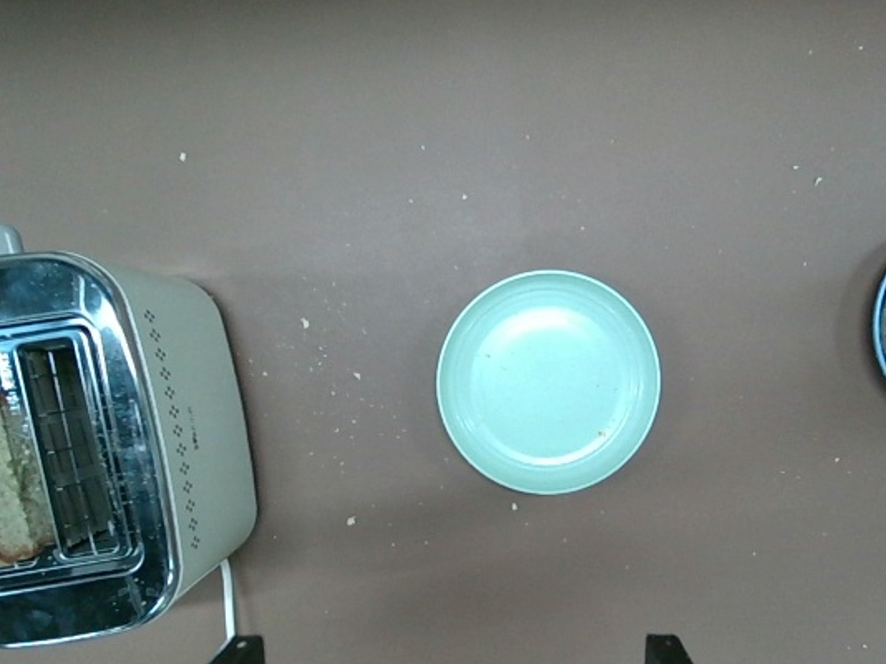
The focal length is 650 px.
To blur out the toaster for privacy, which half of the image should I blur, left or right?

Left.

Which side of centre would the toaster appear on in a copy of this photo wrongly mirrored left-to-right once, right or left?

Right.

